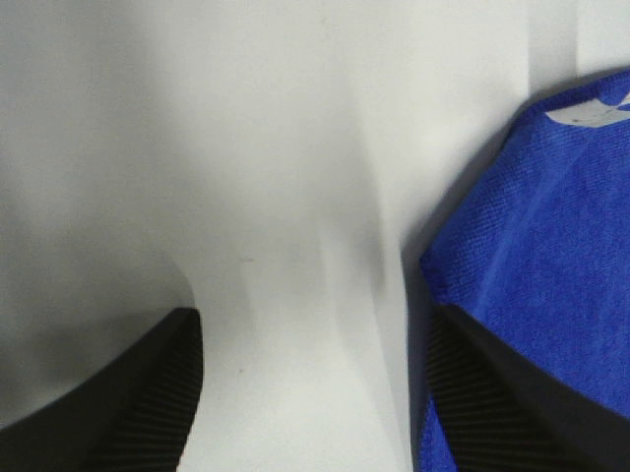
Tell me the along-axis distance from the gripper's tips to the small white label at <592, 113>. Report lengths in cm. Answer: 5.8 cm along the approach axis.
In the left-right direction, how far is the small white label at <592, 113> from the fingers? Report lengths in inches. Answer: My estimate is 3.6 in right.
